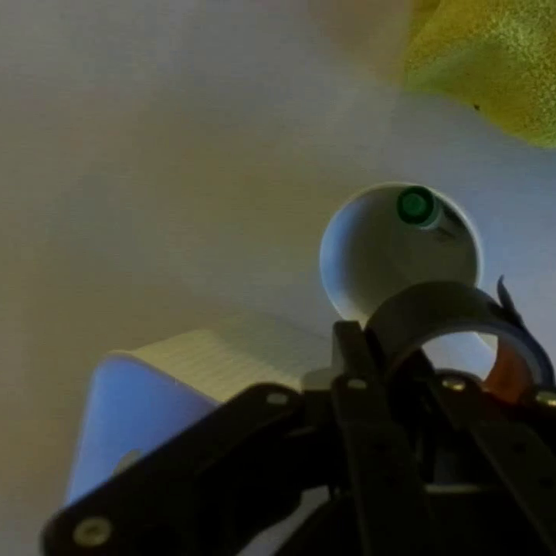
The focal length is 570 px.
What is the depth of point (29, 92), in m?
0.514
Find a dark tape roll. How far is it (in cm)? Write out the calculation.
Pixel: (434, 310)
Edges: (365, 329), (529, 332)
Apparent size = √((529 − 365)² + (332 − 329)²) = 164 px
Physical size ≈ 4.3 cm
Depth = focal length × physical size ÷ apparent size = 570 × 4.3 ÷ 164 = 14.9 cm
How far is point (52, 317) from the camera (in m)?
0.547
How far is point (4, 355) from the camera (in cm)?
58.7
